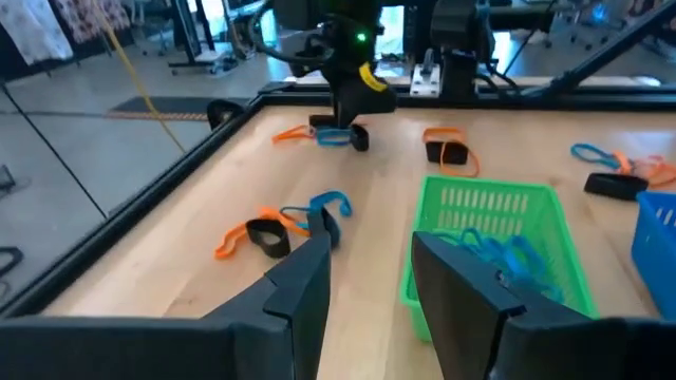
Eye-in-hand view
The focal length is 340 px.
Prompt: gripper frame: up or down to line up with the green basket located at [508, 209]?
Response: Down

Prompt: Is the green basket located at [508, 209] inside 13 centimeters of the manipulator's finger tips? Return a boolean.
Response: False

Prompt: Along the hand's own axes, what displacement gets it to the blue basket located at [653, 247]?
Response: Right: 22.6 centimeters; down: 7.1 centimeters; forward: 13.2 centimeters

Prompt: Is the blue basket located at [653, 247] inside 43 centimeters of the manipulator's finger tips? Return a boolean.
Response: True

